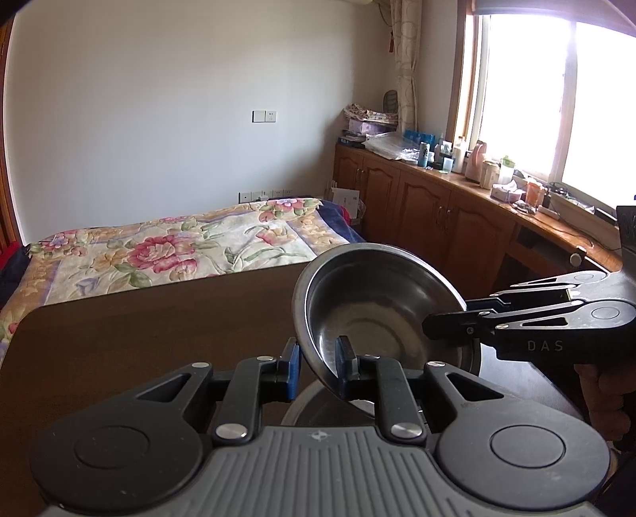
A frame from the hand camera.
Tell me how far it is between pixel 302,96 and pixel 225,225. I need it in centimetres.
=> About 127.3 cm apart.
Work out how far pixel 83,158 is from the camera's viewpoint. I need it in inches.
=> Approximately 52.9 in.
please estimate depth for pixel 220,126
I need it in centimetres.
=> It's roughly 171.3 cm from the lens.
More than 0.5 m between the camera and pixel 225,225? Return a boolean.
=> true
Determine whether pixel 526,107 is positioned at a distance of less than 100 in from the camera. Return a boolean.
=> true
